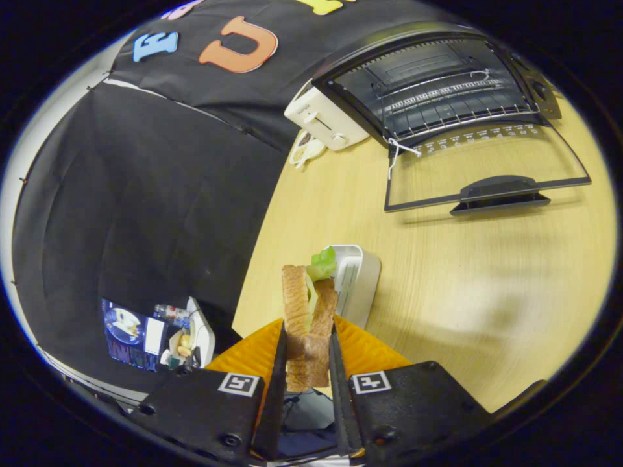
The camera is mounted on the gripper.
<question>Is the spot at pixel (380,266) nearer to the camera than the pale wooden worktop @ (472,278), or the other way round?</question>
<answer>The pale wooden worktop @ (472,278)</answer>
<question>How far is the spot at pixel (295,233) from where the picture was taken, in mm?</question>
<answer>453mm</answer>
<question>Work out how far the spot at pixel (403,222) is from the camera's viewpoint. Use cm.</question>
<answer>25.8cm</answer>
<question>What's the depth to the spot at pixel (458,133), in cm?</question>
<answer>22.0cm</answer>
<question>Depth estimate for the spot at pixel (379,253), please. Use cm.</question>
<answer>26.9cm</answer>
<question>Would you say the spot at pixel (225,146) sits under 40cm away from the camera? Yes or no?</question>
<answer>No</answer>
